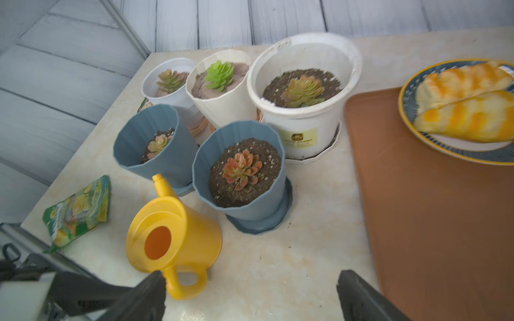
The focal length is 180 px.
forward reach from the fingertips to the yellow watering can - 4.3 inches
claw alignment to the small green succulent at pixel column 220, row 71 - 2.5 inches left, 3.6 inches up
fingers to the small green succulent at pixel column 220, row 71 forward along the gripper's pointing direction - 12.4 inches
